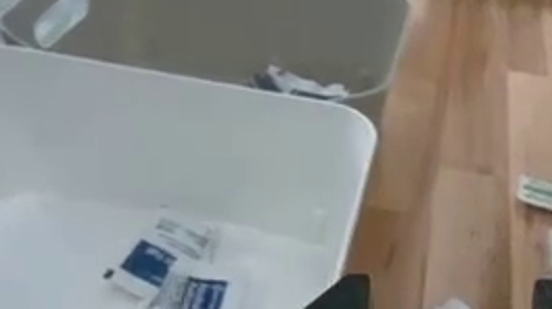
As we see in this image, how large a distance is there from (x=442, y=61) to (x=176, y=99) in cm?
26.3

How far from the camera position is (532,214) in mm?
370

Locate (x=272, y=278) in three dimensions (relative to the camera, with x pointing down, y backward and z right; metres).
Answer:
(0.058, -0.320, -0.001)

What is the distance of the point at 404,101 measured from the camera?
467mm

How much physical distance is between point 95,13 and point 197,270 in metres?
0.198

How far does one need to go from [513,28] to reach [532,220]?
261 mm

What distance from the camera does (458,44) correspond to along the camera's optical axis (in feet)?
1.771

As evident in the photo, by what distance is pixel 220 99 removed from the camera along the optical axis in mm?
315

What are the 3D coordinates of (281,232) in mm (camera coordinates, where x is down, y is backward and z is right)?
(39, -342, 4)

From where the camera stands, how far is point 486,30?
56.4 centimetres

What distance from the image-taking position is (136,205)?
358 millimetres

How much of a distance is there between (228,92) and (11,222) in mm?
127

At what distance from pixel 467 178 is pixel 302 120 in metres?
0.137

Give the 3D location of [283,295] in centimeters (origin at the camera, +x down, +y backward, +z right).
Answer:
(6.5, -31.1, 0.4)

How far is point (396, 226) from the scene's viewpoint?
35.9 centimetres

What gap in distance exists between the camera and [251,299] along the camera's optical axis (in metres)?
0.309

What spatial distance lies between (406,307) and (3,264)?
18.5 centimetres

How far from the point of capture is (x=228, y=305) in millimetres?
303
